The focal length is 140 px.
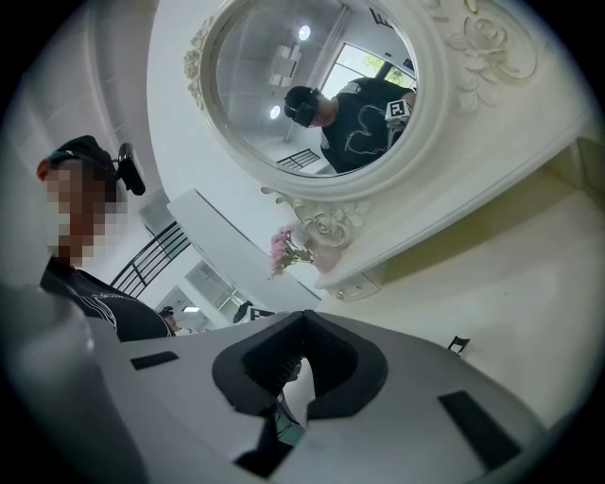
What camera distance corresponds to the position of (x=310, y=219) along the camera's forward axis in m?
0.426

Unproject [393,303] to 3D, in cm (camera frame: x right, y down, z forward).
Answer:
(16.4, 11.6, 23.0)

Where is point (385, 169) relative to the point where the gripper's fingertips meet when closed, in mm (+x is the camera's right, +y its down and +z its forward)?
(148, -180, 113)

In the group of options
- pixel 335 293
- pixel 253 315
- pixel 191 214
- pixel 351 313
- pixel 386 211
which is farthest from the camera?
pixel 191 214

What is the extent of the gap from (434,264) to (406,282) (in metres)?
0.062

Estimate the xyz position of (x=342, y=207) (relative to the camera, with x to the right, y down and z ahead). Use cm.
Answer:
(9.2, -8.4, 34.3)

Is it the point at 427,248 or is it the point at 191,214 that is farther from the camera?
the point at 191,214

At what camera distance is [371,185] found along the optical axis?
25.4 centimetres

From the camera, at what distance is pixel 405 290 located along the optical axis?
22.7 centimetres

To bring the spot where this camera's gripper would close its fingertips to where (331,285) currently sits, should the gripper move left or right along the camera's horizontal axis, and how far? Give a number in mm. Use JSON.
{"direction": "right", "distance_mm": 69}

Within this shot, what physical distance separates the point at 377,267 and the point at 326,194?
208mm

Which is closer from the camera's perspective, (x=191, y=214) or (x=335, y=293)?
(x=335, y=293)

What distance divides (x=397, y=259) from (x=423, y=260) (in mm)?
78

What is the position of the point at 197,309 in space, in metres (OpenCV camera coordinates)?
(-2.323, 1.466, 2.489)

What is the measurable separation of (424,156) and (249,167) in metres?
0.447

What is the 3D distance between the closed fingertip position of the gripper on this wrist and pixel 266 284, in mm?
913

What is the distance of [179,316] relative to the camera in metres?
2.277

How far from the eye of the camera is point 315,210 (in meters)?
0.395

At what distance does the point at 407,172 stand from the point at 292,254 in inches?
15.78

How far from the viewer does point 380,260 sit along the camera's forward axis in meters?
0.221

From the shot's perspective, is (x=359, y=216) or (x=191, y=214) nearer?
(x=359, y=216)

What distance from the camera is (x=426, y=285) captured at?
0.626ft

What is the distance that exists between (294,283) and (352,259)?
0.766 m

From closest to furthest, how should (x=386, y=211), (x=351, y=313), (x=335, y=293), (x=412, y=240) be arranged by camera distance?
(x=412, y=240)
(x=386, y=211)
(x=351, y=313)
(x=335, y=293)

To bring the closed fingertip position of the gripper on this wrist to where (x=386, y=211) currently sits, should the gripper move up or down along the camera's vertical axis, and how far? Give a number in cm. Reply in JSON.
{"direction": "up", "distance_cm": 11.8}

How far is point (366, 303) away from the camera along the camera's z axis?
0.301 m

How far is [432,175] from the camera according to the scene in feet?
0.614
